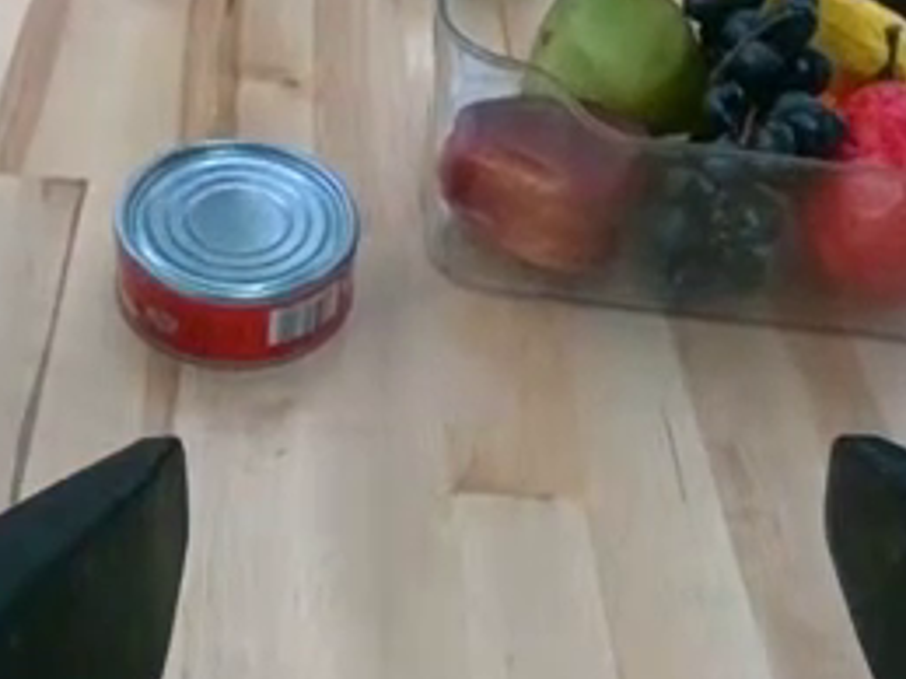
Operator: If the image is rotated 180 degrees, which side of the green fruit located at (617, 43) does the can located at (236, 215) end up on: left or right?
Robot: right
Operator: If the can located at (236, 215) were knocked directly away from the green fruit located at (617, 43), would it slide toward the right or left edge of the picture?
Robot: left
